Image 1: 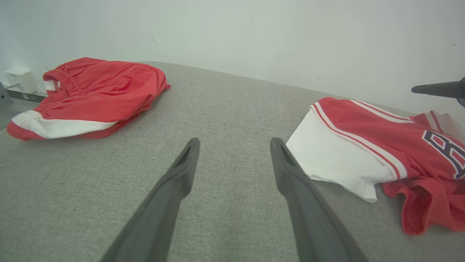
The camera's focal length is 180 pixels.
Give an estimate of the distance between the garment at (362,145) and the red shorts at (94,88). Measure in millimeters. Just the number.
410
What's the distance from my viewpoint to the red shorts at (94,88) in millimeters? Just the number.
276
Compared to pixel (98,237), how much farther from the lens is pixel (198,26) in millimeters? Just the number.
400
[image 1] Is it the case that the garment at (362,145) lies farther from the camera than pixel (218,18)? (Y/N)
N.
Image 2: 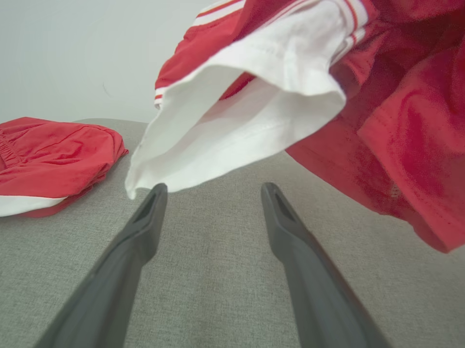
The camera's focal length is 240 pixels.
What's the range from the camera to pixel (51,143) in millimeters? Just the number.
303
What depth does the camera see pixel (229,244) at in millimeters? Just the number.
238
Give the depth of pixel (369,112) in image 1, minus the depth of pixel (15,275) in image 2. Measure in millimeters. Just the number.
97
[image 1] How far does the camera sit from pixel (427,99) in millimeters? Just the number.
604
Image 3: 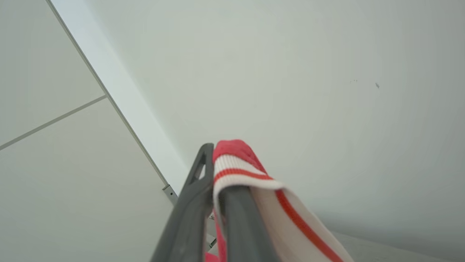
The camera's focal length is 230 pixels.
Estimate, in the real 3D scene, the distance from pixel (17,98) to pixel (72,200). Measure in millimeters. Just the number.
400
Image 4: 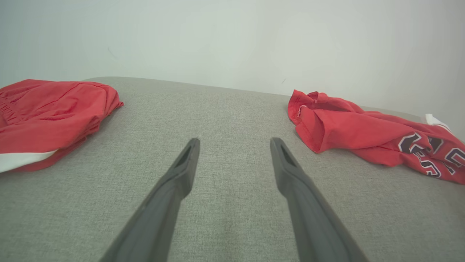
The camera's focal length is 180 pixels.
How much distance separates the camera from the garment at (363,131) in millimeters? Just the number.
260
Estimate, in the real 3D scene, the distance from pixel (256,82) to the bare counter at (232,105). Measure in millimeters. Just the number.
312
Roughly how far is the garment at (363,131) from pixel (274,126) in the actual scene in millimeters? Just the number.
133
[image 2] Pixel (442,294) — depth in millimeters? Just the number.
241
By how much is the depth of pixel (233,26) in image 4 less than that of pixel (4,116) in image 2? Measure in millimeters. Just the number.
104
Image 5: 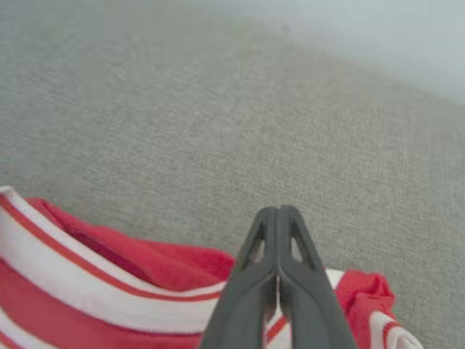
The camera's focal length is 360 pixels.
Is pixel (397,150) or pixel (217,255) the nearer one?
pixel (217,255)
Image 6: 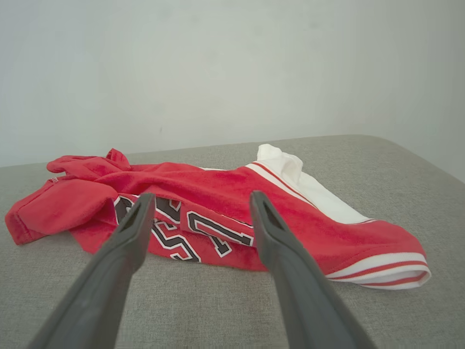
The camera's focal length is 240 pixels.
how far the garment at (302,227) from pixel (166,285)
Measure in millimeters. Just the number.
134
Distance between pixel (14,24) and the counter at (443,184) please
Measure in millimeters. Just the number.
859
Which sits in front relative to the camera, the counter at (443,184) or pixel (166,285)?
pixel (166,285)
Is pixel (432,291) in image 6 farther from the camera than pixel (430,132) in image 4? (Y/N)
N.
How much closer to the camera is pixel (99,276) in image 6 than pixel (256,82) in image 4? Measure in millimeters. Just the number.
563
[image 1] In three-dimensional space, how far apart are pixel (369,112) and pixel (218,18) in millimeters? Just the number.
490
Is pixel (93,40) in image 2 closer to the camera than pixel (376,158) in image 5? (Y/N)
N.
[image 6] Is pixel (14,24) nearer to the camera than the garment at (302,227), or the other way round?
garment at (302,227)
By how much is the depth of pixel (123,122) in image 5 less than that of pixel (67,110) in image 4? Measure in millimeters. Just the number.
33
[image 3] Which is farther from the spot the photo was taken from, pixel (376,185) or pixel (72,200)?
pixel (72,200)
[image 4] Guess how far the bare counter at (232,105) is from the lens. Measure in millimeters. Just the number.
355
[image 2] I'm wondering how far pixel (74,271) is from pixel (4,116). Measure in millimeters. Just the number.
748
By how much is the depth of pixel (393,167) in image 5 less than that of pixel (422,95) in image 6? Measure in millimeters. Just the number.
422
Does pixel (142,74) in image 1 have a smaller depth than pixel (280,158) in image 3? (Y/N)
Y.
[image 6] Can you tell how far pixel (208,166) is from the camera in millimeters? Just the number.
383
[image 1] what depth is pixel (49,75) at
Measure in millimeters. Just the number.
274
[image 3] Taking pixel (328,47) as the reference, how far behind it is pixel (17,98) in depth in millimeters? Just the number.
277
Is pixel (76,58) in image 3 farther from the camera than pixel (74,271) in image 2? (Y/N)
Y.
